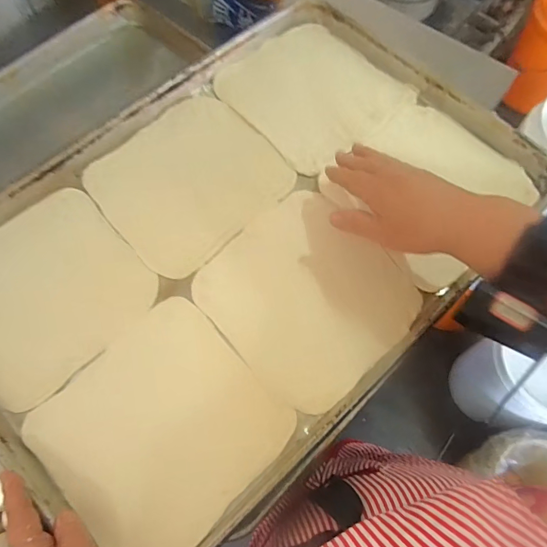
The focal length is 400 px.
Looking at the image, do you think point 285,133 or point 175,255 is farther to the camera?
point 285,133

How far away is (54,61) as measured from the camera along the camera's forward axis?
1.933 ft

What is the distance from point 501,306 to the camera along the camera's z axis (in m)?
0.292

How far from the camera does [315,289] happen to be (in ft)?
1.333

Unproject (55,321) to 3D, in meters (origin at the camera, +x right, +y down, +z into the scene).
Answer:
(-0.213, 0.050, 0.388)

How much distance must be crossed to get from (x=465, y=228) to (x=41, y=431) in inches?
15.57

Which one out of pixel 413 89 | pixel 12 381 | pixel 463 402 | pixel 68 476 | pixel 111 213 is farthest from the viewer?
pixel 463 402

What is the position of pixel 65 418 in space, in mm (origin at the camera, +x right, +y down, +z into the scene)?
(-189, 133, 348)

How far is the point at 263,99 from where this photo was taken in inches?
20.18

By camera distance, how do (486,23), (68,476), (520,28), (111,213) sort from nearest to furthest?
(68,476)
(111,213)
(486,23)
(520,28)

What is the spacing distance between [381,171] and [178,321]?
0.776 feet

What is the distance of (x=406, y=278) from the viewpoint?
40.7cm

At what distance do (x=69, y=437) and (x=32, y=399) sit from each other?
5.0 centimetres

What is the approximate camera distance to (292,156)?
477 millimetres

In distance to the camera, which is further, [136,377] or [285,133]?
[285,133]

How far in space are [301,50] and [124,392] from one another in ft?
1.547

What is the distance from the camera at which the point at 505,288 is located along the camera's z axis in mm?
304

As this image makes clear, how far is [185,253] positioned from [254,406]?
176 millimetres

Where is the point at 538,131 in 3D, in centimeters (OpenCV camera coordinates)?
(49.9, -25.9, 79.1)

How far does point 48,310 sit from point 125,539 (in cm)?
22.5

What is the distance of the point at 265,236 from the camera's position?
17.05 inches

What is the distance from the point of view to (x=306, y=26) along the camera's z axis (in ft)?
1.889
